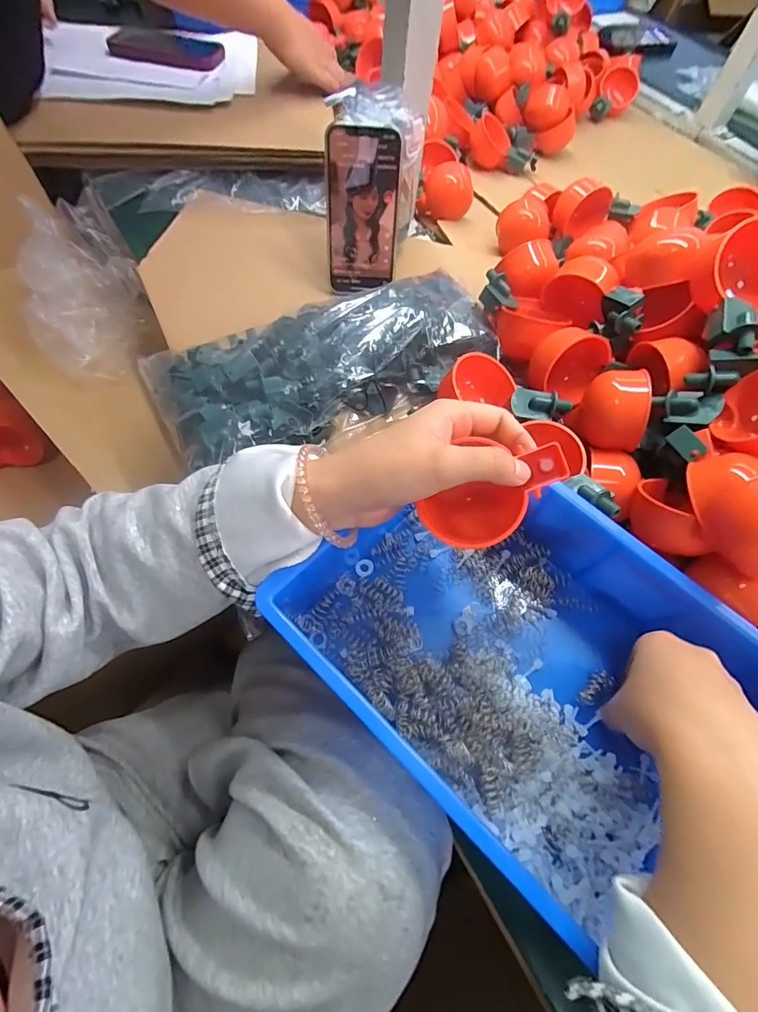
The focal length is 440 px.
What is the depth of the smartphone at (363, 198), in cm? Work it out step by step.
Edge pixels: (361, 126), (361, 290)
True span across the line of sight ≈ 16.6 cm
Span in pixels = 290 - 126 = 164 px
Depth = focal length × true span / span in pixels = 440 × 16.6 / 164 = 44.5 cm
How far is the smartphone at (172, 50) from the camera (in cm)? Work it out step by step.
Edge pixels: (106, 38), (224, 58)
True span across the line of sight ≈ 17.4 cm
Span in pixels = √((224 - 106)² + (58 - 38)²) = 120 px
Depth = focal length × true span / span in pixels = 440 × 17.4 / 120 = 63.8 cm
